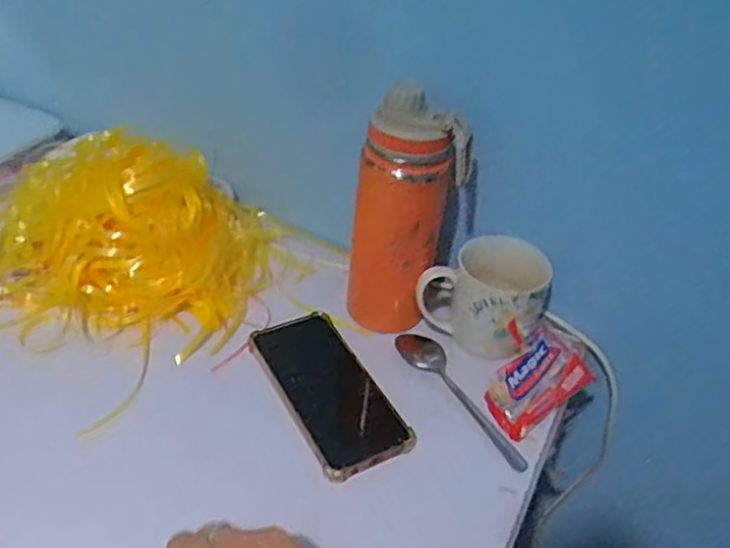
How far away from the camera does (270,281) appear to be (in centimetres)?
69.9

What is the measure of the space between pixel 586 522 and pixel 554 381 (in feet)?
0.92

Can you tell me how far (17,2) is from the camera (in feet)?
2.74

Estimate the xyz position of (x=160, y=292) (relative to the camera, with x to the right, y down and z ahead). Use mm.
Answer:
(-191, 18, 647)

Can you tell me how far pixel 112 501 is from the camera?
0.54 m

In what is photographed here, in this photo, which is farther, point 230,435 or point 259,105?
point 259,105

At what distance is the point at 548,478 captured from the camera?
81.6 centimetres

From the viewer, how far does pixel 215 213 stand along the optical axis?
721 millimetres

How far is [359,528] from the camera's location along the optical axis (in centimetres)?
55.5

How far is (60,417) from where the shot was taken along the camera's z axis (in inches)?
22.42

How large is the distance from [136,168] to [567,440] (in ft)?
1.76

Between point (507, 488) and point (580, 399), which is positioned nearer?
point (507, 488)

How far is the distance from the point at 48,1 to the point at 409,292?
575mm

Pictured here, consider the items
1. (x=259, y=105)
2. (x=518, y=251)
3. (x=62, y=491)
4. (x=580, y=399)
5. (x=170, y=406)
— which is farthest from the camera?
(x=259, y=105)

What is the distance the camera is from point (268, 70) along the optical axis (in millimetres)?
802

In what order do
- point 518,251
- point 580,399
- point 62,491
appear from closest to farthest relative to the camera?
point 62,491
point 518,251
point 580,399

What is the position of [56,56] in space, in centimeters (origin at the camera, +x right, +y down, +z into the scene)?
(-38.2, -27.0, 86.1)

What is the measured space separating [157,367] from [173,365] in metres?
0.01

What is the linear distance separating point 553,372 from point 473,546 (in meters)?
0.17

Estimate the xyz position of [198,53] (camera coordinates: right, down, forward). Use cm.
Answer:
(-19.8, -26.2, 82.5)

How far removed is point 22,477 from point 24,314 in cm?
16.6

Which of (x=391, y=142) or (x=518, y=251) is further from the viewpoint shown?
(x=518, y=251)

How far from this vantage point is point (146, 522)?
534 mm
